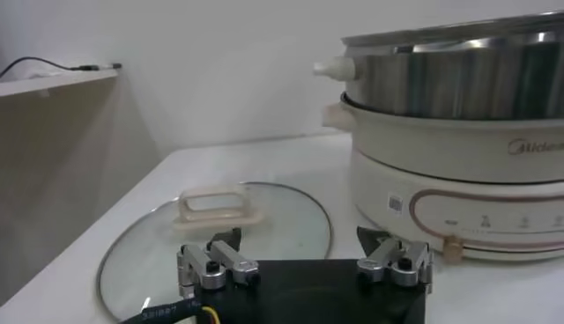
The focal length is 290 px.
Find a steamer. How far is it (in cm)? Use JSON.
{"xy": [459, 132], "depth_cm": 24.1}
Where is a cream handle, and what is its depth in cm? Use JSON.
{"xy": [217, 206], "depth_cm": 37.8}
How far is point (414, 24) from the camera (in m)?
0.616
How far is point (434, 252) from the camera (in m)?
0.307
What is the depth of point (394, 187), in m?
0.304
